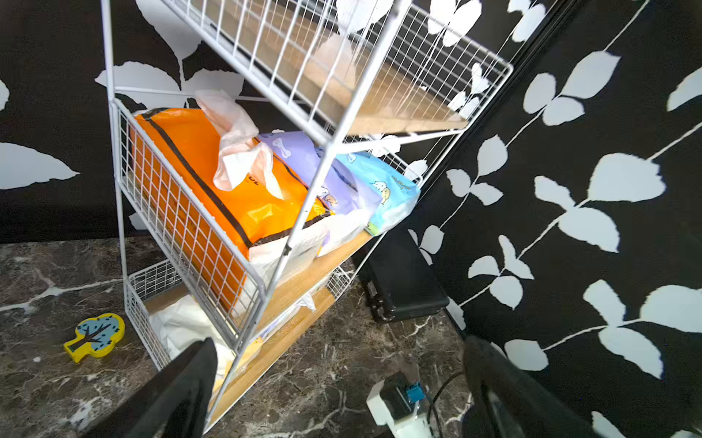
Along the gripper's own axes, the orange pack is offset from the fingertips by six centimetres to the left, one centimetre up and eight centimetres forward.
